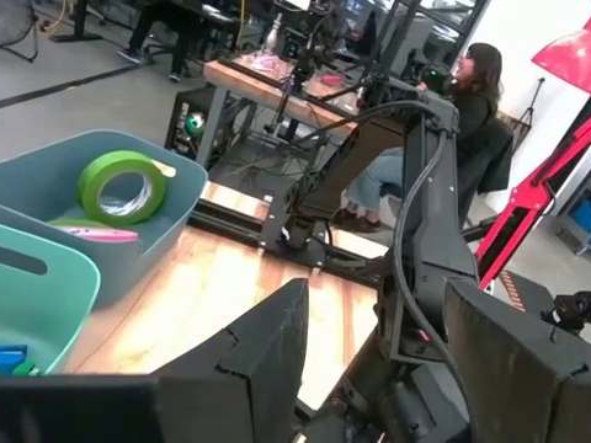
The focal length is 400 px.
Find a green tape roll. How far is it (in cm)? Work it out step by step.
Pixel: (120, 161)
Endpoints: (78, 188), (165, 188)
Size in the image = 165 - 78 = 87 px
True size ≈ 12.1 cm
Distance = focal length * true size / size in the image = 400 * 12.1 / 87 = 55.6 cm
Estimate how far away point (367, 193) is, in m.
2.362
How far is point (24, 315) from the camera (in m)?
0.402
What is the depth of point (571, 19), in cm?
375.5
